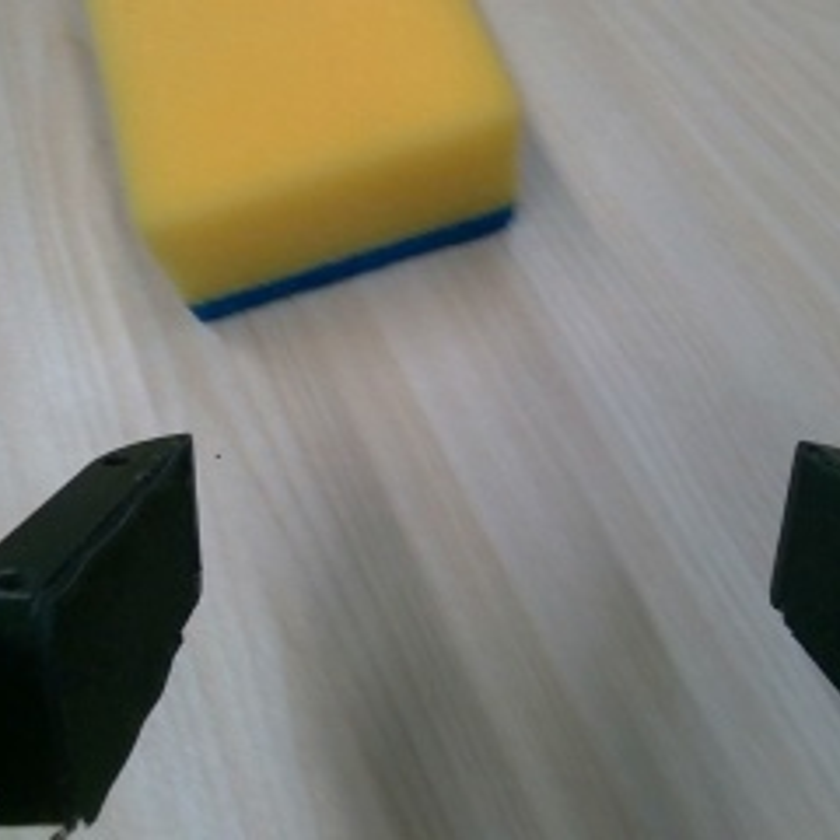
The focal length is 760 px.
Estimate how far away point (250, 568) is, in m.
0.142
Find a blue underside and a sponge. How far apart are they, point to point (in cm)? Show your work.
Blue underside: at (323, 274), depth ≈ 15.5 cm
Sponge: at (316, 113), depth ≈ 13.1 cm
Difference across the image ≈ 2.3 cm
Depth difference = 15.5 - 13.1 = 2.4 cm
Straight-line distance = √(difference across the image² + depth difference²) = √(2.3² + 2.4²) = 3.3 cm
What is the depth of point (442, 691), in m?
0.133
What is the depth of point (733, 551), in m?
0.137
